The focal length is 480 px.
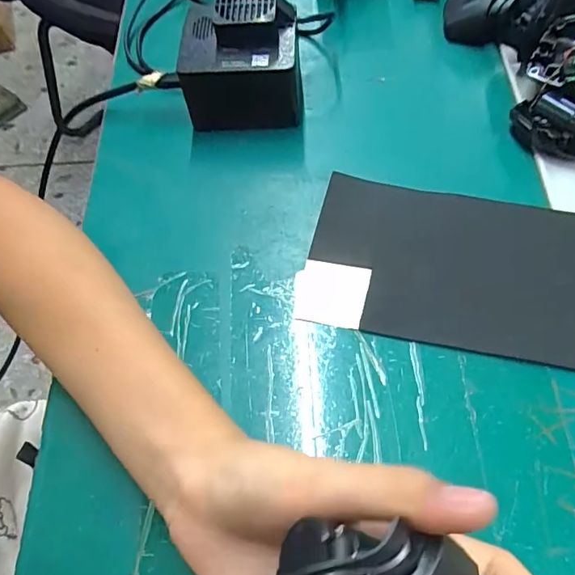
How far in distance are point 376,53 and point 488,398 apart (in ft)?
0.969

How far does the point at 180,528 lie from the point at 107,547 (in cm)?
7.8

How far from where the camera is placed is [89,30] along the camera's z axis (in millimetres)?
1053

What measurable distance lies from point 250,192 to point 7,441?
0.298m

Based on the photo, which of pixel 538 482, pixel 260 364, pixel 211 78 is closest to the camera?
pixel 538 482

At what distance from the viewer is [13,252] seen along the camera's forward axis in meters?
0.257

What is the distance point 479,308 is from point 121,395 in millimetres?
196

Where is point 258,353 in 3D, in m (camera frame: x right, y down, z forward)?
(-0.016, 0.039, 0.272)

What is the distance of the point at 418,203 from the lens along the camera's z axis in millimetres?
310

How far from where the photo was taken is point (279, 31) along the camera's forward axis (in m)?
0.354

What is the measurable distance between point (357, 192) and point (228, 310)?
0.115 metres

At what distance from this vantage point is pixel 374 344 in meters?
0.268

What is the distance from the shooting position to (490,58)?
391 mm

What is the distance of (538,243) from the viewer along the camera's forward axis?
11.09 inches

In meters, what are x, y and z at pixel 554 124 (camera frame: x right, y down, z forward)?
(0.173, -0.102, 0.320)

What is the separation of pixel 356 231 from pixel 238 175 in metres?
0.104

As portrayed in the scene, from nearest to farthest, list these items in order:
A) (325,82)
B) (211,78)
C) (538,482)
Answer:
(538,482), (211,78), (325,82)

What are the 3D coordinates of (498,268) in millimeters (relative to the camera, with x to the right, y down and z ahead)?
(124, -9, 278)

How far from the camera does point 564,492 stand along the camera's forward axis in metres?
0.215

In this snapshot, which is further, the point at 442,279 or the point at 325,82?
the point at 325,82

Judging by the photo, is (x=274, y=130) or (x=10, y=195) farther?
(x=274, y=130)

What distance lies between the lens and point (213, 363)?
27.1cm
